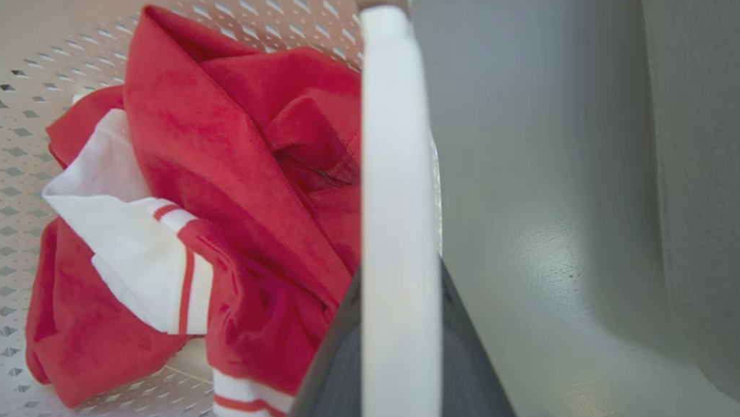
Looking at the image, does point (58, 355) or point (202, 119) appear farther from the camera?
point (58, 355)

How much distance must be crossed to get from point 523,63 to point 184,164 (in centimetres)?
18.3

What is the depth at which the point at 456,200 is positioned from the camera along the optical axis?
209 millimetres

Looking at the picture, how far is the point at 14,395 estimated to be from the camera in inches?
7.55

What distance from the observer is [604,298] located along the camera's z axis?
188 mm

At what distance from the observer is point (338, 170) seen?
0.192 m

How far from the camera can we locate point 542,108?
0.198 metres

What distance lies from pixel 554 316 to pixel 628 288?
0.143ft

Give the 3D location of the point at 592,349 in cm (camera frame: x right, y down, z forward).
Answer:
(12.6, 8.0, 18.9)

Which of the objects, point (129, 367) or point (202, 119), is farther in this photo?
point (129, 367)

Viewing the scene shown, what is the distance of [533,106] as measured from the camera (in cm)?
19.9

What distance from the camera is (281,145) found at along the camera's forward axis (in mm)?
171

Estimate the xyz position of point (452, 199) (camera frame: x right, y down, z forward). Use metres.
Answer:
(0.049, -0.005, 0.209)

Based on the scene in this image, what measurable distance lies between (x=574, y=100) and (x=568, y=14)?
49 millimetres

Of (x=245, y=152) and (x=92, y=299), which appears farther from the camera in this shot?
(x=92, y=299)

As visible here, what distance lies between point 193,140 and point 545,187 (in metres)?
0.178

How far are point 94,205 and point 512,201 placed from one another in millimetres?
200

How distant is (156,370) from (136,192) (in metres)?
0.113

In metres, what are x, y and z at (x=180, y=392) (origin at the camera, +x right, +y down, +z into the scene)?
(-0.112, 0.108, 0.207)

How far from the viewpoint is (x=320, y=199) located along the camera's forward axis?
18.5 centimetres

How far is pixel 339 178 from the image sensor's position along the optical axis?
19.5 centimetres
